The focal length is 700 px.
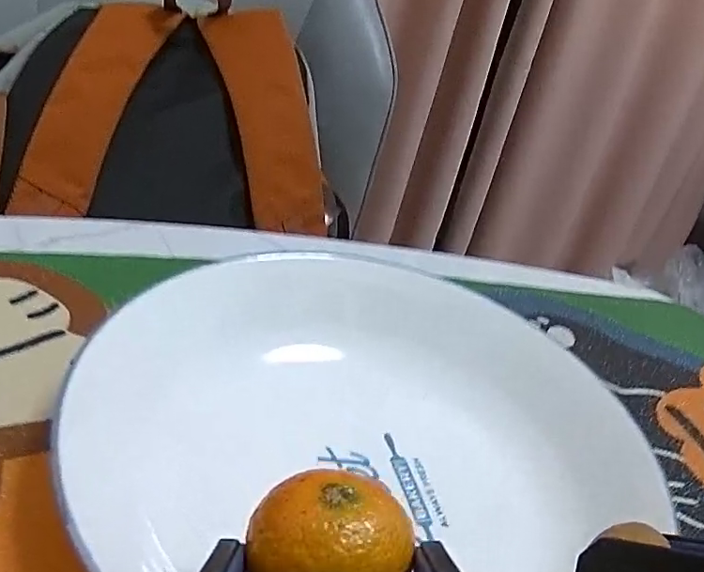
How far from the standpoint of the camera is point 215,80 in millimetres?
584

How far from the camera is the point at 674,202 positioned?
1.835 meters

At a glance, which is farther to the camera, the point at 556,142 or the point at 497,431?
the point at 556,142

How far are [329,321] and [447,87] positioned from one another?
128.5 centimetres

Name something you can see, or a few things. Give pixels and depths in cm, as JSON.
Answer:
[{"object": "orange", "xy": [327, 550], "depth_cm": 13.0}, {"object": "white plate", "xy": [247, 367], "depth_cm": 25.7}]

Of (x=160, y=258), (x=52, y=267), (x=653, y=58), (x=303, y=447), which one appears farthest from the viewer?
(x=653, y=58)

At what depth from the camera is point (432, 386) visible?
0.280m

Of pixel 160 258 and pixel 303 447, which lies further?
pixel 160 258

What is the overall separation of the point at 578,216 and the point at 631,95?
13.94 inches

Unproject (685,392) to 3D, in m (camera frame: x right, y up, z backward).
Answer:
(0.187, -0.054, -0.356)

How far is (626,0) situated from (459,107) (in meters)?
0.474

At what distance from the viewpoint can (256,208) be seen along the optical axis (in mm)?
562

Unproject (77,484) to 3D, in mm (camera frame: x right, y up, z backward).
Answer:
(-72, -50, -168)

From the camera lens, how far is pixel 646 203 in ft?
5.906

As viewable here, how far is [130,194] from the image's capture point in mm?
527

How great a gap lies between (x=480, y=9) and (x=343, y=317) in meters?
1.266

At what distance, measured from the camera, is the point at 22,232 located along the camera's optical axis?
0.332 meters

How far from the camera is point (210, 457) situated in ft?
0.733
